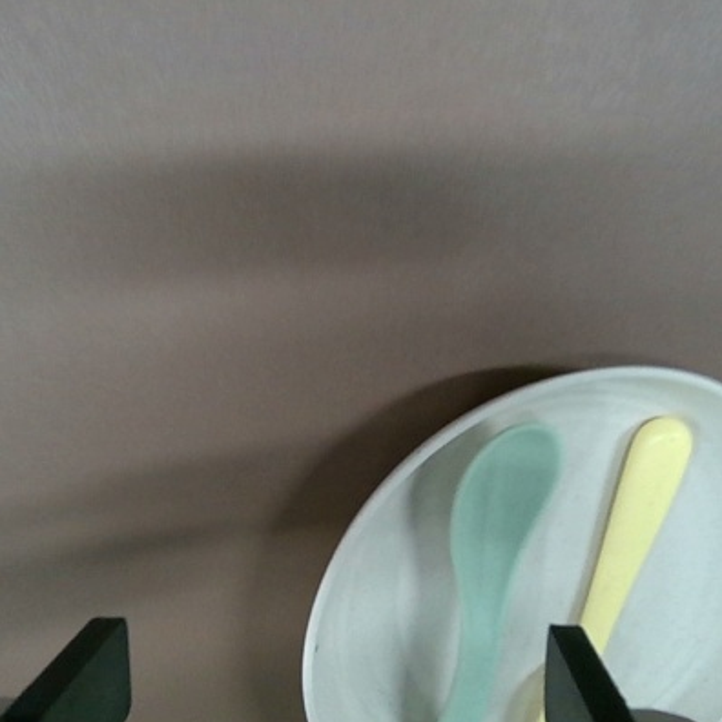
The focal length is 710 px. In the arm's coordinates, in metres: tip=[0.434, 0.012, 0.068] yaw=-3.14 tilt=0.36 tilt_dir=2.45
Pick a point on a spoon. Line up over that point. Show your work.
Spoon: pixel (509, 480)
Going straight down, the gripper lands at: (288, 520)
Gap right in the picture ≈ 0.069 m
Gap up in the picture ≈ 0.014 m
Picture right, in the arm's axes = (cos(yaw), sin(yaw)) = (cos(-3.14), sin(-3.14)) = (-1.000, -0.002)
Picture up, in the arm's axes = (-sin(yaw), cos(yaw)) = (0.002, -1.000)
Move = gap right · picture right + gap up · picture up = 0.069 · (-1.000, -0.002) + 0.014 · (0.002, -1.000) = (-0.069, -0.014) m
Target = tip + move = (0.434, 0.012) + (-0.069, -0.014) = (0.365, -0.002) m
Length of the move = √((-0.069)² + (-0.014)²) = 0.070 m
Lined up already (within 0.02 m)? 0.070 ≥ 0.02, so no
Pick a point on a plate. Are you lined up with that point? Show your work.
Plate: pixel (708, 613)
Going straight down, the gripper lands at: (288, 520)
Gap right in the picture ≈ 0.172 m
Gap up in the picture ≈ -0.070 m
Picture right, in the arm's axes = (cos(yaw), sin(yaw)) = (cos(-3.14), sin(-3.14)) = (-1.000, -0.002)
Picture up, in the arm's axes = (-sin(yaw), cos(yaw)) = (0.002, -1.000)
Move = gap right · picture right + gap up · picture up = 0.172 · (-1.000, -0.002) + (-0.070) · (0.002, -1.000) = (-0.172, 0.070) m
Target = tip + move = (0.434, 0.012) + (-0.172, 0.070) = (0.262, 0.082) m
Length of the move = √((-0.172)² + 0.070²) = 0.186 m
Lined up (within 0.02 m)? 0.186 ≥ 0.02, so no
